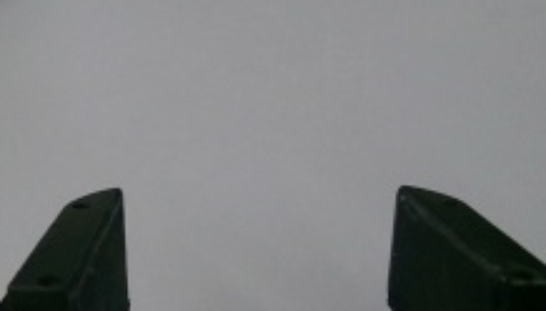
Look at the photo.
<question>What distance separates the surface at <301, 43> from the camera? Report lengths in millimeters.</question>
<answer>323 millimeters</answer>
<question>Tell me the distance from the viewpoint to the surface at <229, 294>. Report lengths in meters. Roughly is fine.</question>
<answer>0.21 meters</answer>
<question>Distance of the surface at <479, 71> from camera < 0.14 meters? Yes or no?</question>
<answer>no</answer>
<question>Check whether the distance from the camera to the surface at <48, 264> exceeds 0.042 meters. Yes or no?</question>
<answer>yes</answer>
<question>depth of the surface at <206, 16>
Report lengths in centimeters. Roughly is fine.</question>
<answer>35 centimeters</answer>
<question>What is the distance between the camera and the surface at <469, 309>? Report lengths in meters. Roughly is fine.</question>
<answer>0.08 meters</answer>
